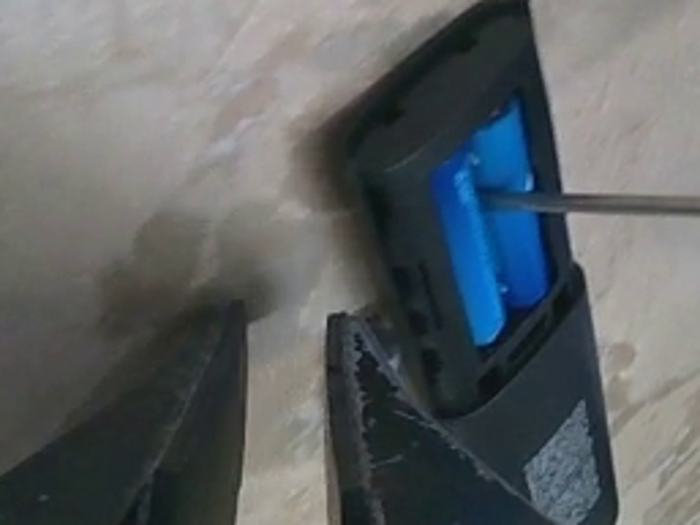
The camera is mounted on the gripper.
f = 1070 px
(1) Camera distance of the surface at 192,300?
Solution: roughly 5.8in
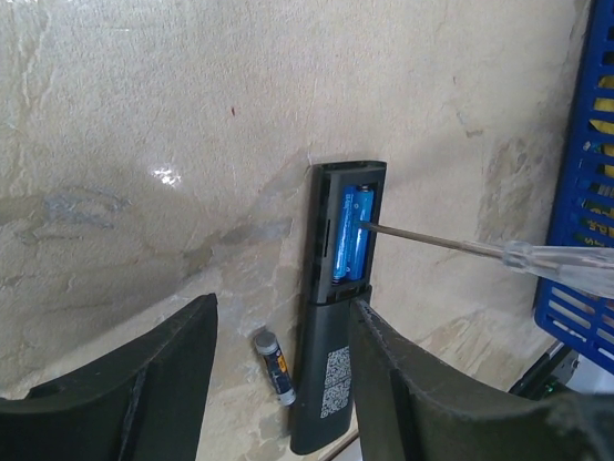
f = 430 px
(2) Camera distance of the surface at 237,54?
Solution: roughly 5.6in
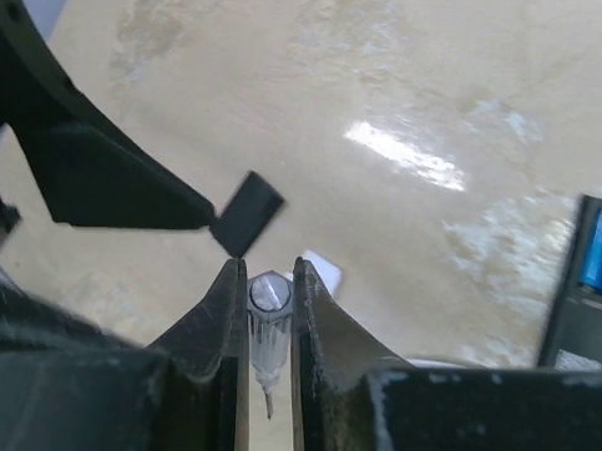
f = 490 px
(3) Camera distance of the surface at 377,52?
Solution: roughly 14.0in
